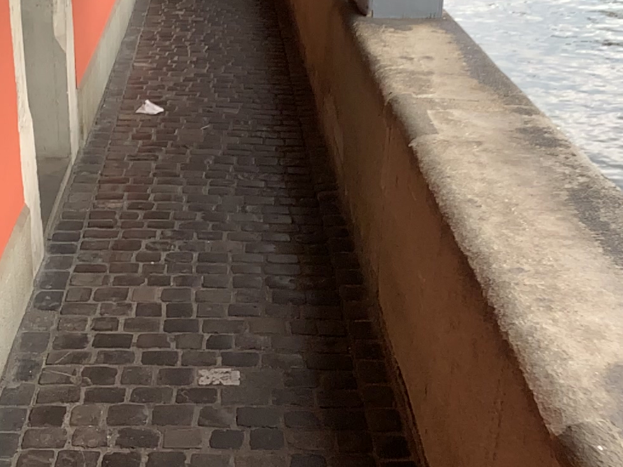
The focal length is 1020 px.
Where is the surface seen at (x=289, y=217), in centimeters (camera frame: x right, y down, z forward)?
(-8, -6, 370)

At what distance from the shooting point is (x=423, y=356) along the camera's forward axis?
2.25m

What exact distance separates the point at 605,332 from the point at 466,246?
15.0 inches

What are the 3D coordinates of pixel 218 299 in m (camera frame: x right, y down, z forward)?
(-0.28, 0.20, 3.07)

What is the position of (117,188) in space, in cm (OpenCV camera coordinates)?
(-75, -17, 391)

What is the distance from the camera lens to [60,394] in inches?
99.1

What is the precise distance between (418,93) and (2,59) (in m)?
1.16

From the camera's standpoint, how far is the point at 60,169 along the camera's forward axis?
3.92 metres

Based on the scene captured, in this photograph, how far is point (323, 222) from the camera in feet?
12.0

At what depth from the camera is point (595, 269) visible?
74.3 inches

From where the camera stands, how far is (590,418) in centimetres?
142

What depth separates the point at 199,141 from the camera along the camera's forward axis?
449 cm

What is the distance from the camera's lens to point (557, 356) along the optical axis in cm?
158

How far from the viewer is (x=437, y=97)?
289 cm
